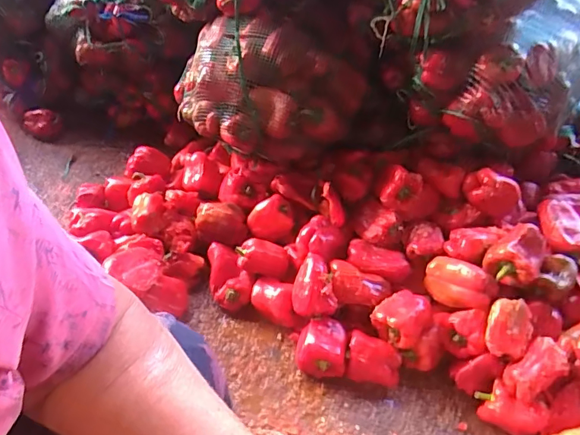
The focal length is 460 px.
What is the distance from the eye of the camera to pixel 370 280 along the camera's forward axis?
3.073 feet

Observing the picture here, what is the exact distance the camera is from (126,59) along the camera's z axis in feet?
4.145

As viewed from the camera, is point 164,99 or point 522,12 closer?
point 522,12

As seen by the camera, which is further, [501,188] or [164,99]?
[164,99]

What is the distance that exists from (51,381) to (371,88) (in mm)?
948

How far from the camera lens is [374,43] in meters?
1.033

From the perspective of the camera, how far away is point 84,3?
111.9 cm

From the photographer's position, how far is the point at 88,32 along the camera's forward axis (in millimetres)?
1140

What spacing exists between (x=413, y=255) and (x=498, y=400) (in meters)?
0.297

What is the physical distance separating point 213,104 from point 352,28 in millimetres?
346

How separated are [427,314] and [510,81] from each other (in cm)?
49.6

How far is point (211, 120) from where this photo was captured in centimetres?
99.1

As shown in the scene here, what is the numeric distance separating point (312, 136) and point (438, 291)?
405mm

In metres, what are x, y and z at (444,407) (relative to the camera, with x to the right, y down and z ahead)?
(0.278, 0.346, 0.871)

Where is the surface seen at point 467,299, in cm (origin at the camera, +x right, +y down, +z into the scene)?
(33.1, 15.3, 90.3)

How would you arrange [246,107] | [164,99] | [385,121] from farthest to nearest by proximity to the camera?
[164,99] > [385,121] > [246,107]

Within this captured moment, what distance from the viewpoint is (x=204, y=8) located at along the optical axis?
98.6cm

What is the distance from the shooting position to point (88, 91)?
129.3 centimetres

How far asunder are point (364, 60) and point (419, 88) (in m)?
0.146

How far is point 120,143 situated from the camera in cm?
134.3

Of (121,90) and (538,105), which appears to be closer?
(538,105)

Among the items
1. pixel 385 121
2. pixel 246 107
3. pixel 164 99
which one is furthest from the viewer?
pixel 164 99

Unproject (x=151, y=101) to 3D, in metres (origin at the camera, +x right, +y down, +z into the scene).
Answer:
(-0.408, -0.339, 1.312)
